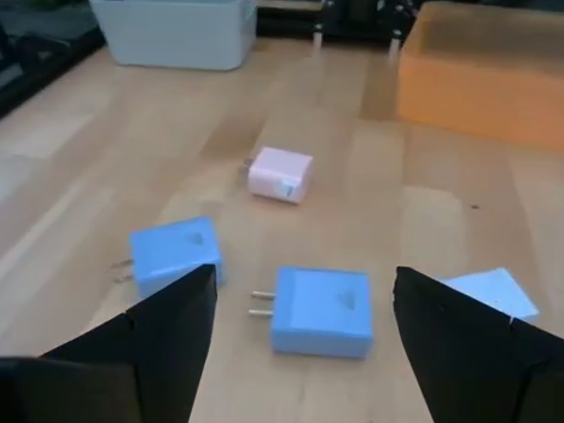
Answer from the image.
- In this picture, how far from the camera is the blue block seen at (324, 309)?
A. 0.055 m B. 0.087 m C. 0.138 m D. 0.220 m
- D
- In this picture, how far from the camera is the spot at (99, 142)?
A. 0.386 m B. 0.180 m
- A
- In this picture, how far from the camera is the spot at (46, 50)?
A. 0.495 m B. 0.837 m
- A
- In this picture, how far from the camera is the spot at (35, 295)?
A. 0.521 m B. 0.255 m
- B
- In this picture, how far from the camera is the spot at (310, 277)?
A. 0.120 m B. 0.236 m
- B
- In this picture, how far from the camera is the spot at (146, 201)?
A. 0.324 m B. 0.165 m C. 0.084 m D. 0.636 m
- A
